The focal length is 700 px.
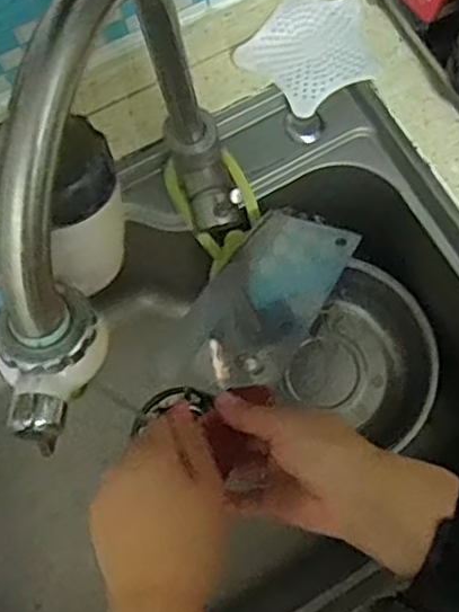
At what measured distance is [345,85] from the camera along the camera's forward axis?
0.657m

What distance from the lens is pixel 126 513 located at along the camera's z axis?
1.319 ft

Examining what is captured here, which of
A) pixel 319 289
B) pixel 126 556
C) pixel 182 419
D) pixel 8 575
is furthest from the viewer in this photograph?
pixel 8 575

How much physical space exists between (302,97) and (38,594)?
22.40 inches

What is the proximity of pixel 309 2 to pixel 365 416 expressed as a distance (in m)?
0.445

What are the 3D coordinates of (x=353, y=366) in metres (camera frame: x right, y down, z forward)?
(0.143, 0.070, 0.799)

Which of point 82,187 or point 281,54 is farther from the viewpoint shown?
point 281,54

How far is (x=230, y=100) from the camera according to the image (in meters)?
0.667

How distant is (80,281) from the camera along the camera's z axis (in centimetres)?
37.7

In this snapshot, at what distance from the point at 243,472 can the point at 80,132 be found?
26.0cm

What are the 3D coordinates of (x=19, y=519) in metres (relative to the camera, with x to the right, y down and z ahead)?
(-0.220, 0.224, 0.777)

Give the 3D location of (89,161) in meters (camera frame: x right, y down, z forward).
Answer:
(-0.066, -0.069, 0.337)

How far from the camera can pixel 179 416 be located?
45.3 cm

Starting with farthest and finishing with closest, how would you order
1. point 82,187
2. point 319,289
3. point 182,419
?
point 319,289
point 182,419
point 82,187

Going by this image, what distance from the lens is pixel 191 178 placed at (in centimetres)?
59.4

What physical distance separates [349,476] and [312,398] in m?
0.386

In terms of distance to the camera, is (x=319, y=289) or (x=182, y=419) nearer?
(x=182, y=419)

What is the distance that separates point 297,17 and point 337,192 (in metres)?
0.177

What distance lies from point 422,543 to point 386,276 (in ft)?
1.278

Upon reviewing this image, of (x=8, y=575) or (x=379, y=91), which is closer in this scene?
(x=379, y=91)

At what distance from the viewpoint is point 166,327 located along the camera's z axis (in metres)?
0.808

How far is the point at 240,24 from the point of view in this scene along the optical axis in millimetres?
652

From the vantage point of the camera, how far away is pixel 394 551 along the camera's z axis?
15.52 inches
